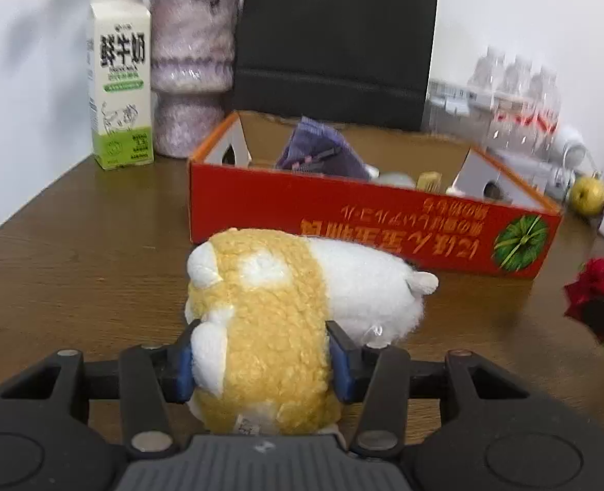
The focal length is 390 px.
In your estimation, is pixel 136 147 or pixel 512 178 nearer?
pixel 512 178

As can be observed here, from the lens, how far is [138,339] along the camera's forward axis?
0.208 meters

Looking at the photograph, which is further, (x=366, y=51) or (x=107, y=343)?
(x=366, y=51)

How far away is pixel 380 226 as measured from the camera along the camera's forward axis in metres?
0.294

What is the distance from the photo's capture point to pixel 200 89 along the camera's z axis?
1.469 feet

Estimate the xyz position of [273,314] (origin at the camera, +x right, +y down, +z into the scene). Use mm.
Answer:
(-10, 23, 130)

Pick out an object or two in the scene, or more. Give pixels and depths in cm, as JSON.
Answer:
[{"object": "black paper bag", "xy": [335, 34], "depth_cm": 43.5}, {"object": "milk carton", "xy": [120, 82], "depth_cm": 39.9}, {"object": "wooden table", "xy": [62, 263], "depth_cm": 25.9}, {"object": "red cardboard box", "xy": [371, 219], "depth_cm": 29.1}, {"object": "purple cloth", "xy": [318, 148], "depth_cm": 38.3}]

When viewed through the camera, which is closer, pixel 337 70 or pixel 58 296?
pixel 58 296

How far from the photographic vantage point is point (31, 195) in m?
0.622

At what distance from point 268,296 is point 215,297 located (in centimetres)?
1.9

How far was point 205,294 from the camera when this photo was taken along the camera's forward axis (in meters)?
0.139

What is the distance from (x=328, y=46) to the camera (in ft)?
1.449

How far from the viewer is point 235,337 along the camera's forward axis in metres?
0.120

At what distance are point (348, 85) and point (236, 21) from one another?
0.169 meters

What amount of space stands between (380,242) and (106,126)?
35.2 centimetres

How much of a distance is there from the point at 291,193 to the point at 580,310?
21.2cm

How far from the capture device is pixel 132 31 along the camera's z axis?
0.377m

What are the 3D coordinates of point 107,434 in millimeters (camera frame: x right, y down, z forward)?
(-88, 89, 146)
